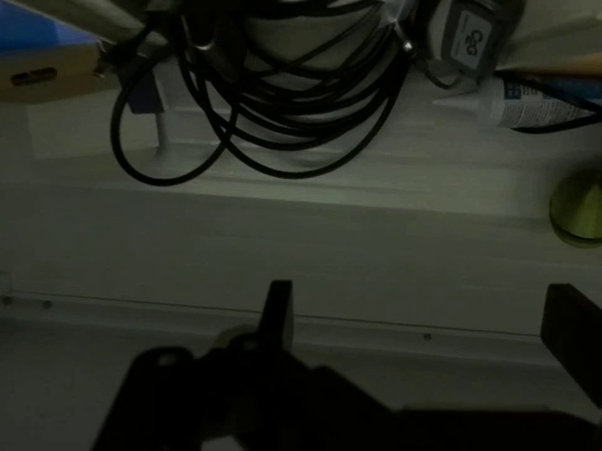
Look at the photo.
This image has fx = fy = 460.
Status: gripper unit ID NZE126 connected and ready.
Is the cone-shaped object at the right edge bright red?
No, the cone-shaped object at the right edge is a yellowish green.

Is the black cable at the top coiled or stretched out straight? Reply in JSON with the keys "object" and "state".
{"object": "black cable", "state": "coiled"}

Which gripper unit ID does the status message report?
The status message reports gripper unit ID NZE126.

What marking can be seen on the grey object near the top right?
It has a pale label with dark lettering on it.

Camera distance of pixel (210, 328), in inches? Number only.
18.4

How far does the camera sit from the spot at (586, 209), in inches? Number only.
14.6

